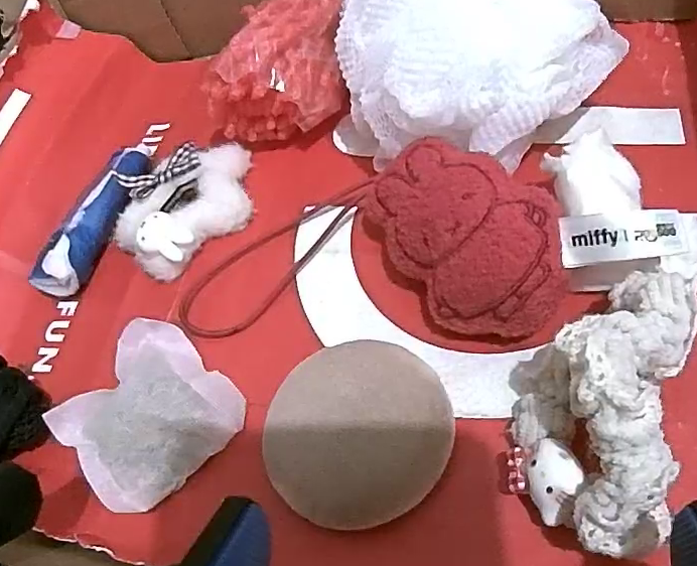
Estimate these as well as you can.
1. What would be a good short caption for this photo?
Assorted soft items on a red surface
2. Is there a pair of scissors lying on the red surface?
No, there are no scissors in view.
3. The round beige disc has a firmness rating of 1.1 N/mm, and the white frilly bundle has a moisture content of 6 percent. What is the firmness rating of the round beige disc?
1.1 N/mm
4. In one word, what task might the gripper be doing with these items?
Sorting
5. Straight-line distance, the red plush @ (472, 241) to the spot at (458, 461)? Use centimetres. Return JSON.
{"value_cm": 5.8}
